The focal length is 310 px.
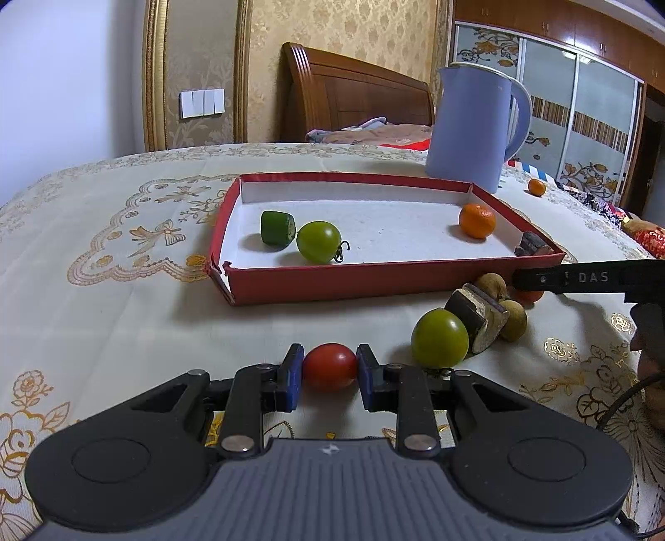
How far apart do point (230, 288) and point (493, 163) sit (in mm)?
504

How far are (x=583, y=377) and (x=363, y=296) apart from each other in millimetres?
177

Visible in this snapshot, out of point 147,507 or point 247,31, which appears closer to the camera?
point 147,507

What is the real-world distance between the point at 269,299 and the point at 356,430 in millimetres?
101

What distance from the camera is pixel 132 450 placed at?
0.163 feet

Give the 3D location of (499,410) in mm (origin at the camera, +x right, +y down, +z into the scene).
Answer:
(49, 38, 74)

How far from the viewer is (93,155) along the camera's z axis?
0.684 meters

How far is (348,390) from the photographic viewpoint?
155 millimetres

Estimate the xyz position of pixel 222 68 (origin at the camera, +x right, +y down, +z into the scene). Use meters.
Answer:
(-0.365, -0.709, 0.846)

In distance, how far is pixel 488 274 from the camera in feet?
0.730

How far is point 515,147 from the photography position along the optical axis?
1.647ft

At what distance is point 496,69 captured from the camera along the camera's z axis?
2.580m

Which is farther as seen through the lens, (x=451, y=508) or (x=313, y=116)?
(x=313, y=116)

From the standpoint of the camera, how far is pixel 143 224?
0.296 m

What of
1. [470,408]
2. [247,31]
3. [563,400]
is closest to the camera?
[470,408]

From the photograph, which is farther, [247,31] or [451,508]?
[247,31]

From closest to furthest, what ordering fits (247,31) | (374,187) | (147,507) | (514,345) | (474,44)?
(147,507) → (514,345) → (374,187) → (247,31) → (474,44)

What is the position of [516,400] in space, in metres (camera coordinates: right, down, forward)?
(0.053, 0.035, 0.071)

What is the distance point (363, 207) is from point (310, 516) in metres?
0.345

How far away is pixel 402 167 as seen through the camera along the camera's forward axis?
55.9 cm

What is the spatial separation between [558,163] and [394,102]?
2.290 meters

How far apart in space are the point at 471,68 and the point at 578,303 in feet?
1.355

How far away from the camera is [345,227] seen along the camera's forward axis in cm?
31.1
